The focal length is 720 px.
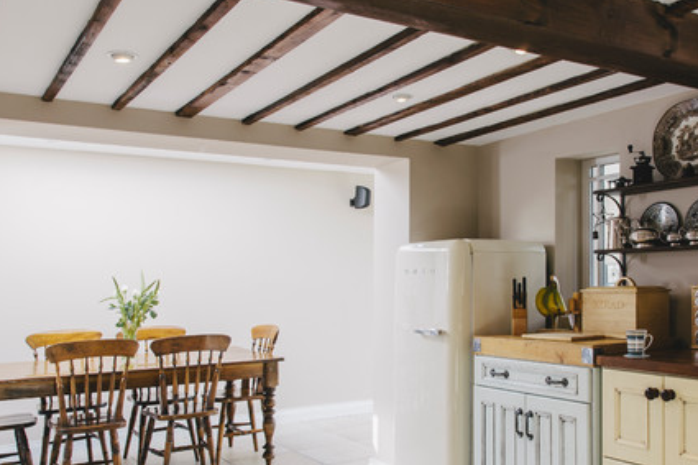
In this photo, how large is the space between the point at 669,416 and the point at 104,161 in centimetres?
508

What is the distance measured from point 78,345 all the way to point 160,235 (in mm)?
2222

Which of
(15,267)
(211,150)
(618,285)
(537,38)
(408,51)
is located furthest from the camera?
(15,267)

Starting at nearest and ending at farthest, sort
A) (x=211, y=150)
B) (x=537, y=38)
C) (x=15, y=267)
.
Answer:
(x=537, y=38)
(x=211, y=150)
(x=15, y=267)

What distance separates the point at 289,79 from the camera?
3659 millimetres

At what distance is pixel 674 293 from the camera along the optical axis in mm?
3671

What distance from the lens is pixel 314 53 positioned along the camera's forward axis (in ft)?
10.6

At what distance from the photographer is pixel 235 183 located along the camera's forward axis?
6883 millimetres

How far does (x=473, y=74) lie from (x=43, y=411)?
3.78m

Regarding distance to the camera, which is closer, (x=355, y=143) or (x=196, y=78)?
(x=196, y=78)

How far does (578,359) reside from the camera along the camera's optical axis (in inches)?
128

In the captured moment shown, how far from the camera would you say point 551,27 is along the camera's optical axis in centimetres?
234

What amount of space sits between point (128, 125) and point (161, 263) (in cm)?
239

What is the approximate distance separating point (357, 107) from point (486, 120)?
0.89 meters

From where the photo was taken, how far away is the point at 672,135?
367cm

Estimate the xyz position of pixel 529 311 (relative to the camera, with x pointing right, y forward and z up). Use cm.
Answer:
(108, 425, -47)

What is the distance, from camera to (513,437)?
3.62 meters

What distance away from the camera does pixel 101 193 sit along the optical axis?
6.36 meters

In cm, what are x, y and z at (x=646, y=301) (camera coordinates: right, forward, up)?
(150, 352, -35)

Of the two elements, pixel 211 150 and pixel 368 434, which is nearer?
pixel 211 150

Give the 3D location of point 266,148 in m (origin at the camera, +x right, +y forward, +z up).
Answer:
(-0.53, 4.81, 0.54)

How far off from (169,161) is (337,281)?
1956 millimetres

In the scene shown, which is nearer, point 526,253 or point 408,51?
point 408,51
